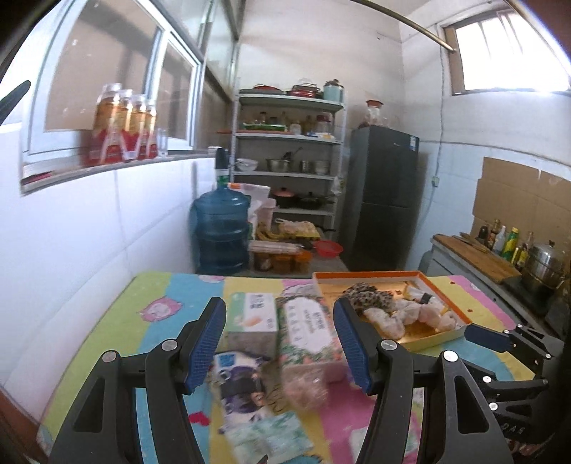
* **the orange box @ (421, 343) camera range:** 0.279 meters
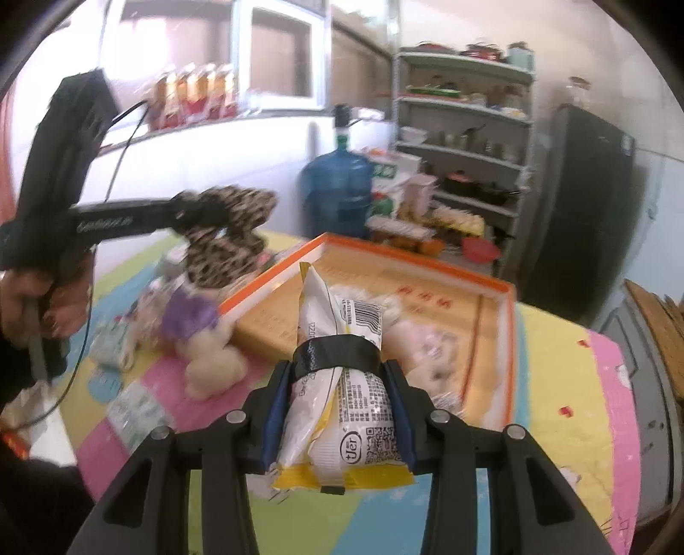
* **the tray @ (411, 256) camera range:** 0.363 meters
